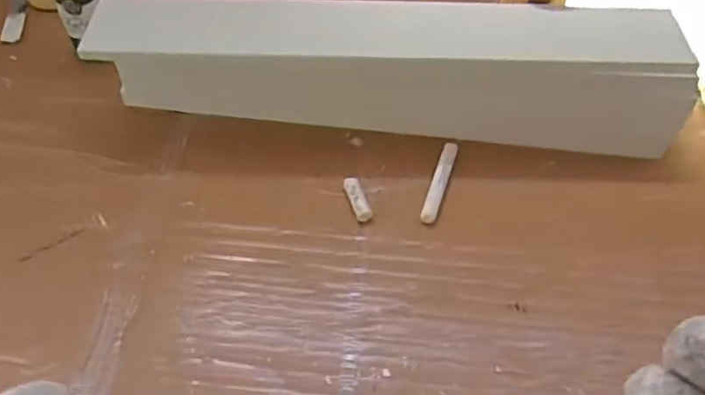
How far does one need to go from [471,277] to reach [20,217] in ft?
1.240

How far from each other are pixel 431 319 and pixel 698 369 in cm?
27.8

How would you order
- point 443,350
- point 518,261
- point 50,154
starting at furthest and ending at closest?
point 50,154
point 518,261
point 443,350

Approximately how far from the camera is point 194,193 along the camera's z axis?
55.2cm

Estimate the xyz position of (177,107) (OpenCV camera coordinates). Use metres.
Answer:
(-0.174, -0.090, 0.628)

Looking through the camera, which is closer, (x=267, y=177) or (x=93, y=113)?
(x=267, y=177)

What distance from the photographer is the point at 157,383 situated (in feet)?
1.444

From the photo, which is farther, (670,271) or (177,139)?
(177,139)

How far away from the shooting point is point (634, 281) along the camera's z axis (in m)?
0.509

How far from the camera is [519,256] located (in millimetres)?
520

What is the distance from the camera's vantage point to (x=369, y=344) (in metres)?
0.465

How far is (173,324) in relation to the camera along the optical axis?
471mm

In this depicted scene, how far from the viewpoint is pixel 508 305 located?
49.1 centimetres

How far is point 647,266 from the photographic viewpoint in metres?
0.521

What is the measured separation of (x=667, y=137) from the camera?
577 mm

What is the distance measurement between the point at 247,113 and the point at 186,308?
24.8 cm

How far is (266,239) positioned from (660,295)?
32.1 centimetres

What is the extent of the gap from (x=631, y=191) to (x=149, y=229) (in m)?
0.425

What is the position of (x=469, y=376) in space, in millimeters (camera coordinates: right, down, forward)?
(84, 128, 451)

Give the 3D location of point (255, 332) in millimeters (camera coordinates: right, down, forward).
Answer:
(-72, 101, 470)

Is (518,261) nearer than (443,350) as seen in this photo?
No

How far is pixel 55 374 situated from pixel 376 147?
0.324m

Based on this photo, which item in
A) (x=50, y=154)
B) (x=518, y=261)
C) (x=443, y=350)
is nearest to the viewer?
(x=443, y=350)
